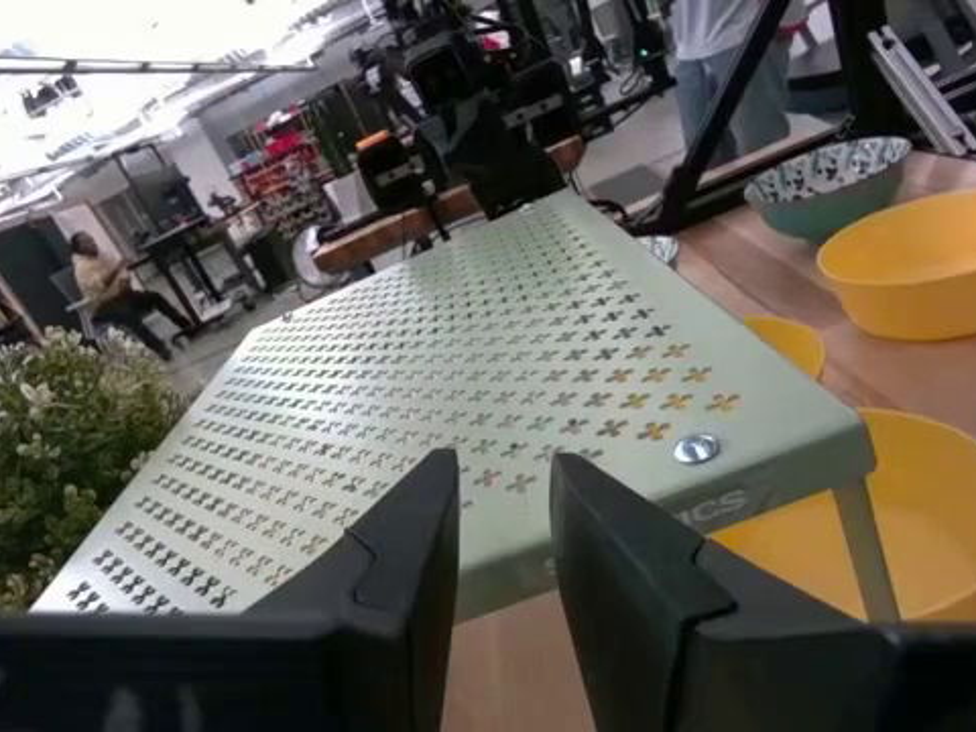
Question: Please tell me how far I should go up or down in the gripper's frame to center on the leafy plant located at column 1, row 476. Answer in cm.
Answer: down by 9.7 centimetres

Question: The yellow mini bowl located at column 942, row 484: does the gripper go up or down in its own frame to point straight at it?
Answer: down

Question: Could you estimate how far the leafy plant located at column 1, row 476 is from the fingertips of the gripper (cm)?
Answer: 30.3 centimetres

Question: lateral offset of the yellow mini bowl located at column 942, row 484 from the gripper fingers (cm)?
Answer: right by 17.1 centimetres

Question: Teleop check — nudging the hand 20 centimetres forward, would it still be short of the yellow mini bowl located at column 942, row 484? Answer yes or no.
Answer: no

